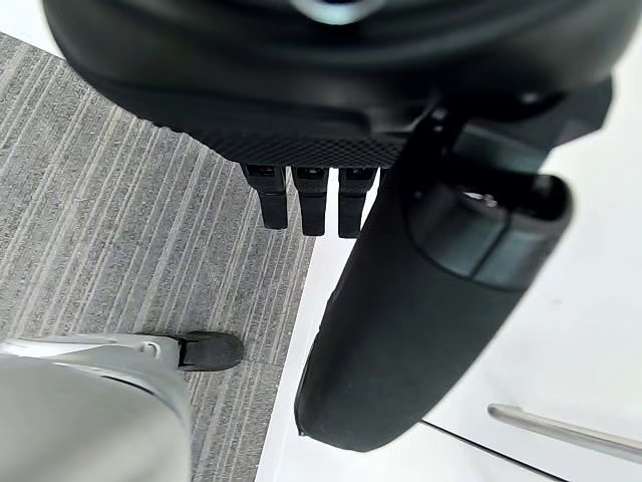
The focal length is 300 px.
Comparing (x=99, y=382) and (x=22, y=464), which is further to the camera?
(x=99, y=382)

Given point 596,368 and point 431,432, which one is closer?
point 596,368

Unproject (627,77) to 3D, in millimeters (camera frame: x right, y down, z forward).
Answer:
(219, -133, 221)

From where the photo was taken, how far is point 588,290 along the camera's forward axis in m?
0.202

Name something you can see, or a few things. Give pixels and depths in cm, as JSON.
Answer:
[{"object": "metal handle", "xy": [562, 431], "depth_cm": 18.7}]

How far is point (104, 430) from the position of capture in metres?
0.179

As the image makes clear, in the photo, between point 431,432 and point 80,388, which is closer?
point 80,388

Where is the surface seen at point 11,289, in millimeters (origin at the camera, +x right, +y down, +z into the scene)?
(-520, 56, 472)

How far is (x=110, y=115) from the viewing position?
1.873ft

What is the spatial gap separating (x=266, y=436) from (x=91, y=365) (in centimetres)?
47.9

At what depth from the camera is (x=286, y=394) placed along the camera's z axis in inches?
23.78

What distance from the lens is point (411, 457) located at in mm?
283

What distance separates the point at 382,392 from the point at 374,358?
12 mm

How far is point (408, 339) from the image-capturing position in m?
0.062

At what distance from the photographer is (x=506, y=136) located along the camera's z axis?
4.8cm

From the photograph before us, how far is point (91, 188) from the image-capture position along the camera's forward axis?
1.792 feet

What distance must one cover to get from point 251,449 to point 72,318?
1.337ft

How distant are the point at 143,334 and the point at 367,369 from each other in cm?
61.3
